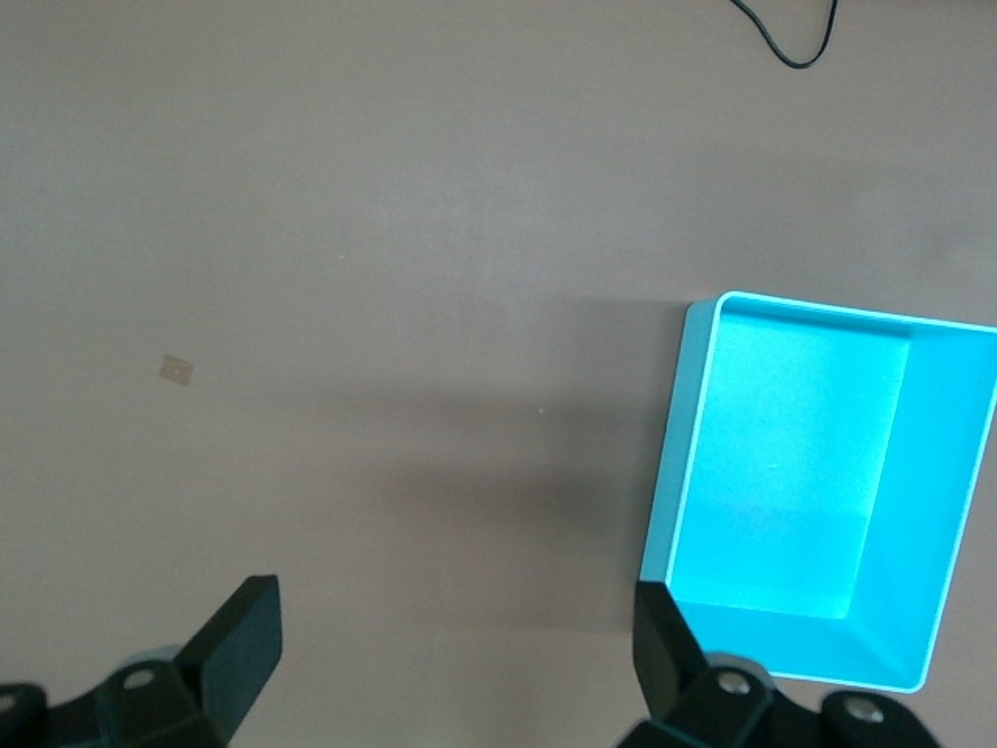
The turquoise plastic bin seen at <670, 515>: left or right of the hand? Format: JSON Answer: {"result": "right"}
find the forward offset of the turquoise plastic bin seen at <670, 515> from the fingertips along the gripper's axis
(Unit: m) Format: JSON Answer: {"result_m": 0.349}
